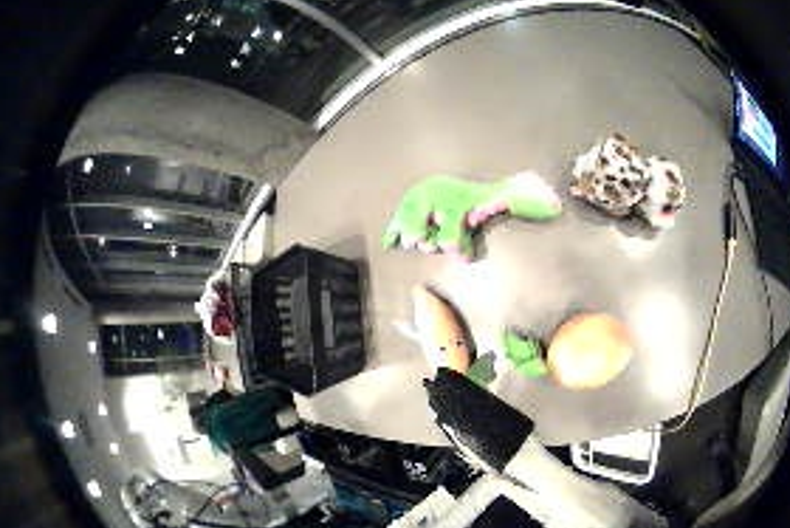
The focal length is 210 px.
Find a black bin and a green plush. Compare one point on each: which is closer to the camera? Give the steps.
Black bin: at (300, 306), depth ~ 60.2 cm
Green plush: at (441, 210), depth ~ 29.3 cm
Depths: 29.3 < 60.2
Answer: green plush
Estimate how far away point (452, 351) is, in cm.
29.4
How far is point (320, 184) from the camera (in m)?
0.574
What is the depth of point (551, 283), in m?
0.272
